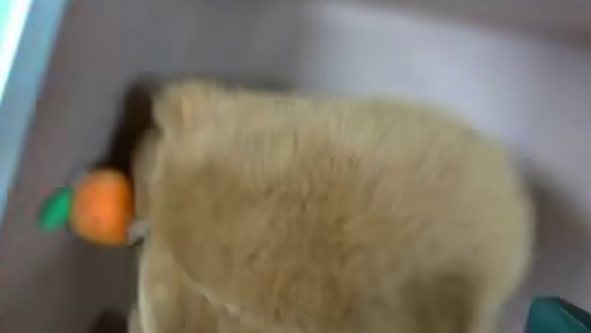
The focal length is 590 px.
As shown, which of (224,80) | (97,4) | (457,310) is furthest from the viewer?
(224,80)

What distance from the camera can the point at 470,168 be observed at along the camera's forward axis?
12.5 cm

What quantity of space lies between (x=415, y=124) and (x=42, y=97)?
0.083 meters

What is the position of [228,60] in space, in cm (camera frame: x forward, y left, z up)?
(20.7, 2.4, 3.8)

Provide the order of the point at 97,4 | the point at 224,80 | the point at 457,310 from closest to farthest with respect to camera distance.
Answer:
the point at 457,310 < the point at 97,4 < the point at 224,80

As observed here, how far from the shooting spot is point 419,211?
12.0 centimetres

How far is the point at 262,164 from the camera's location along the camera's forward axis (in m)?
0.130

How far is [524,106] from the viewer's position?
19.5cm

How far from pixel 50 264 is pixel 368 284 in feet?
0.285

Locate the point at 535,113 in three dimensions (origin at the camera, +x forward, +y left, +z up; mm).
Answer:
(194, -75, 17)

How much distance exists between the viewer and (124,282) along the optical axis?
0.204m

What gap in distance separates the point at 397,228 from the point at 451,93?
0.298 ft

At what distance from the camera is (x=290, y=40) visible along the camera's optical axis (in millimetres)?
205

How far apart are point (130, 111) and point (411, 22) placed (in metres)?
0.097

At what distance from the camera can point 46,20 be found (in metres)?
0.123

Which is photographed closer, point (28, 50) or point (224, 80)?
point (28, 50)

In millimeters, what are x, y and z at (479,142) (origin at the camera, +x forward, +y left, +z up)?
(132, -39, 5)

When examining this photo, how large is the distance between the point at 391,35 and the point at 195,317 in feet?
0.389

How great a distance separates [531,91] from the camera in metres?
0.194

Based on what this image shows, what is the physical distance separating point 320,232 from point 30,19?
7.6 centimetres

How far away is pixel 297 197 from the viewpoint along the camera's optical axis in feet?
0.413

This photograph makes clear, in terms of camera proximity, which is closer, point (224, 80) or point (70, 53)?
point (70, 53)

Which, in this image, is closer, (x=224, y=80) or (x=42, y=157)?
(x=42, y=157)
